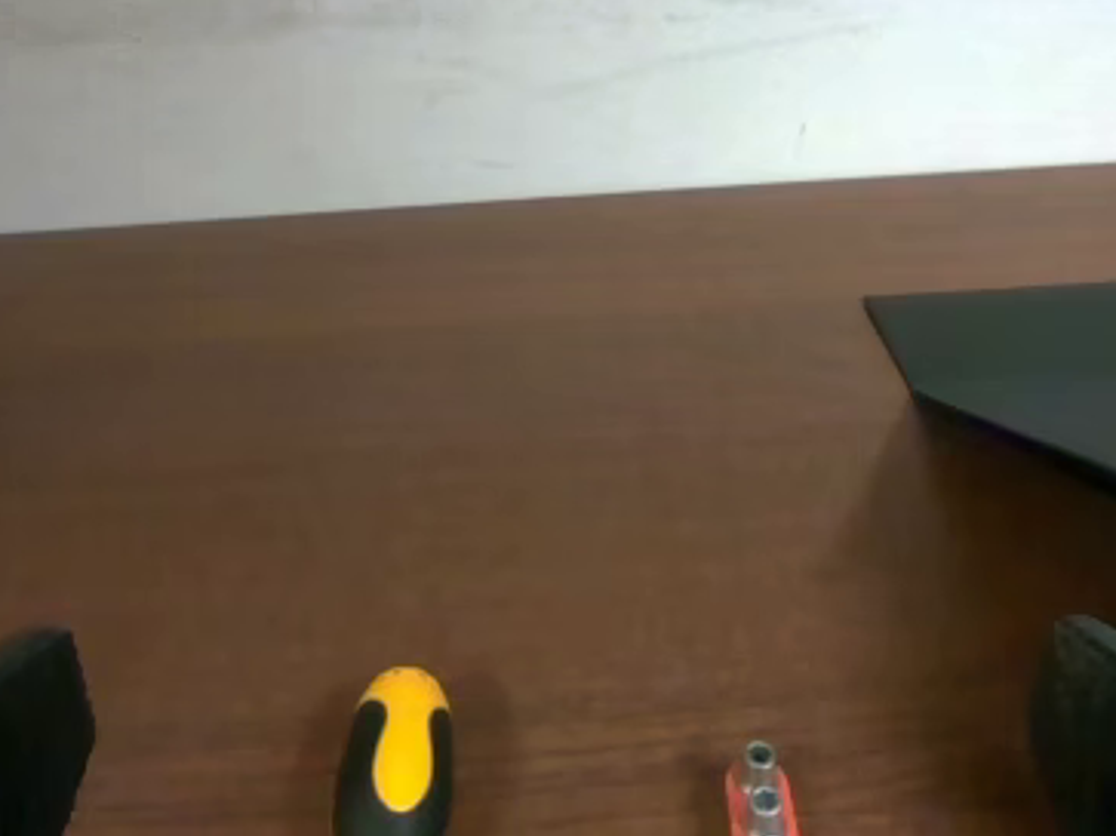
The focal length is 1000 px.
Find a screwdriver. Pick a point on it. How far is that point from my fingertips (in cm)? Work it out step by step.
Where the fingertips would meet: at (554, 676), depth ≈ 9.5 cm
Screwdriver: at (395, 776), depth ≈ 24.5 cm
Ahead = object depth − fingertip depth = 24.5 − 9.5 = 15.0 cm
Right of the fingertips ≈ -4.1 cm
Down from the fingertips ≈ 7.8 cm
Total distance = √(ahead² + right² + down²) = √(15.0² + (-4.1)² + 7.8²) = 17.4 cm
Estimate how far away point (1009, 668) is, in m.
0.300
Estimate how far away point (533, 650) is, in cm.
31.5
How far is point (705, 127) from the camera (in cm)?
60.5
